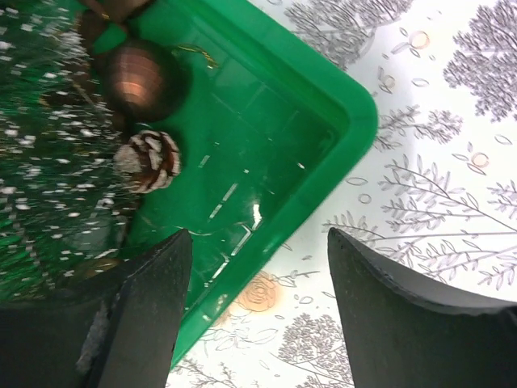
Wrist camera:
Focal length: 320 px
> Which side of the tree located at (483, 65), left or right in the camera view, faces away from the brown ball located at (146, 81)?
right
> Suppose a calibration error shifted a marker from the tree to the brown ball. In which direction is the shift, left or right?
left
